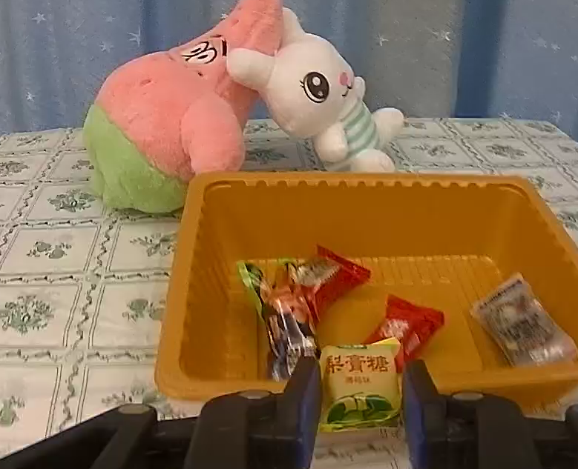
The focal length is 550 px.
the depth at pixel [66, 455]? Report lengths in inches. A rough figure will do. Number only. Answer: 3
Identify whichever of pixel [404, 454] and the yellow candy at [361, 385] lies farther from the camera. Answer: pixel [404, 454]
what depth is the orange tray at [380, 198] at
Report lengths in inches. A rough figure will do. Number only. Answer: 16
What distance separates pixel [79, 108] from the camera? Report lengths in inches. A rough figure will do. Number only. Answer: 34
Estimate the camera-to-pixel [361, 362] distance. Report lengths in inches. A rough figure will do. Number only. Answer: 6
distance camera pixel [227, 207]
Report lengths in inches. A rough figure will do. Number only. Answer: 16
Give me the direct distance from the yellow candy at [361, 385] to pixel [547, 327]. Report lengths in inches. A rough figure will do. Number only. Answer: 9
